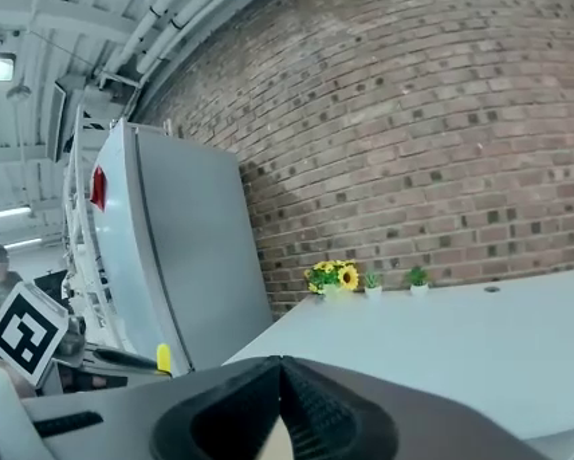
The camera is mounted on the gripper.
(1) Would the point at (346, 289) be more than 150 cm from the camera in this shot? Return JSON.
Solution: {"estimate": false}
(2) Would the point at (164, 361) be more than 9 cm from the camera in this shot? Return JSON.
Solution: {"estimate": true}
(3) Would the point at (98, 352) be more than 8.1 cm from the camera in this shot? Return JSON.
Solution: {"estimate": true}
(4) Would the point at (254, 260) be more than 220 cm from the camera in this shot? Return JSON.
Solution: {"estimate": false}
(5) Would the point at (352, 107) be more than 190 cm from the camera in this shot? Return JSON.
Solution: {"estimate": false}
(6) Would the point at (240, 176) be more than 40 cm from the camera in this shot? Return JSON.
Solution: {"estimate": true}
